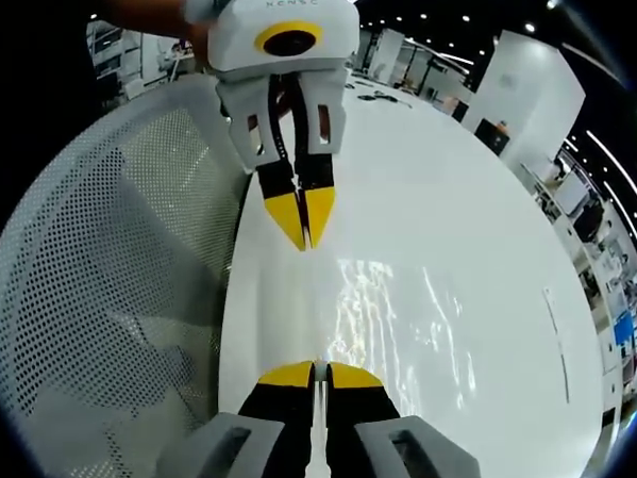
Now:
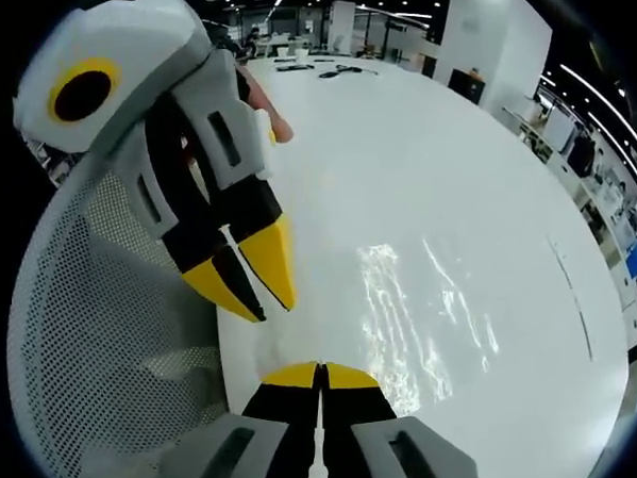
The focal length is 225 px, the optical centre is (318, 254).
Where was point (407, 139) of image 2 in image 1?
[426, 175]
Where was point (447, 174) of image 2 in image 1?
[456, 214]
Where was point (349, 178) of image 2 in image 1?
[364, 195]
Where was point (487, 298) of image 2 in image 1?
[472, 338]
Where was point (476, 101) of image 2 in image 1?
[498, 153]
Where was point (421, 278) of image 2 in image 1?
[413, 303]
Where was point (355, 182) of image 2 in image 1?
[369, 200]
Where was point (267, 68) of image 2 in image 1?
hidden
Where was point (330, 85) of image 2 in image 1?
[366, 108]
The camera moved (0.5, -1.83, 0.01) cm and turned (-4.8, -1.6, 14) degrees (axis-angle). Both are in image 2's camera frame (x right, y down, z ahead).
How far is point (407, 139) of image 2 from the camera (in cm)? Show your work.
Same point in image 1: (426, 175)
Lens distortion: too large to triangulate
Estimated depth ≈ 38.3 cm
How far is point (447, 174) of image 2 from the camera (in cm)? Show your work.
Same point in image 1: (456, 214)
Lens distortion: too large to triangulate
Estimated depth ≈ 33.1 cm
